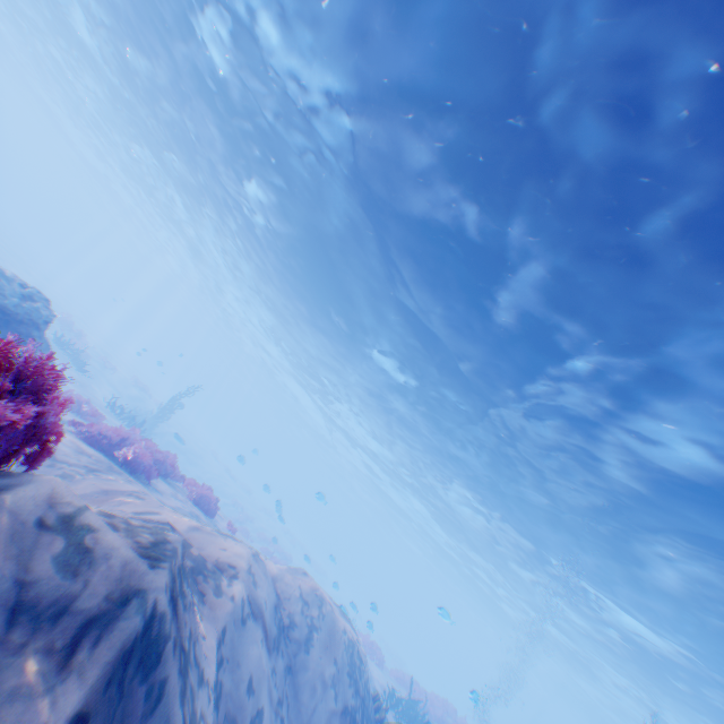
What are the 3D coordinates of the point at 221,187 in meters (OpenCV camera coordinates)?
(-8.67, -10.77, 22.30)

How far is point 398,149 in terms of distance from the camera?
1075 centimetres

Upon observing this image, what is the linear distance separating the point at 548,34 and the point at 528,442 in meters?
13.8

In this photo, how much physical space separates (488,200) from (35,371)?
10193 mm

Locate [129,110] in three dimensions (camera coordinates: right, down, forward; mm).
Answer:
(-16255, -17600, 25312)

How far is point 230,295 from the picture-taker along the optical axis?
40.2 meters

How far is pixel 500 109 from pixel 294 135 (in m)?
8.67

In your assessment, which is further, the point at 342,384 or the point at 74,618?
the point at 342,384

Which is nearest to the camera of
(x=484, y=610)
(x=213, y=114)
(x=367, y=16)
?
(x=367, y=16)

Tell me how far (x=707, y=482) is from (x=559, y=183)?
31.3 feet

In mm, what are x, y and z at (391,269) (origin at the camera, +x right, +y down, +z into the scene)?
(1234, -3794, 14898)

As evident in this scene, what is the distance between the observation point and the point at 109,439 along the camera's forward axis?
991cm

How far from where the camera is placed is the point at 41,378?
2.26m

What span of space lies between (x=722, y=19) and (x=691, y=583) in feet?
57.8

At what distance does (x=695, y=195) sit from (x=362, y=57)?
8483 mm

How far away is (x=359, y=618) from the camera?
4462 centimetres

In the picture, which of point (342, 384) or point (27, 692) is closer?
point (27, 692)

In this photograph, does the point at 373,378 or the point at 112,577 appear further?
the point at 373,378

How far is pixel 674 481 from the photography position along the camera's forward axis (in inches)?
443

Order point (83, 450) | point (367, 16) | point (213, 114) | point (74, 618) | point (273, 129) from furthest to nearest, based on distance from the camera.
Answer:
point (213, 114), point (273, 129), point (367, 16), point (83, 450), point (74, 618)

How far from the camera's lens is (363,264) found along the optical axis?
16.2 meters

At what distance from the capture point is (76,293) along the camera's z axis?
51.1 metres

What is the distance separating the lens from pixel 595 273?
8.85m
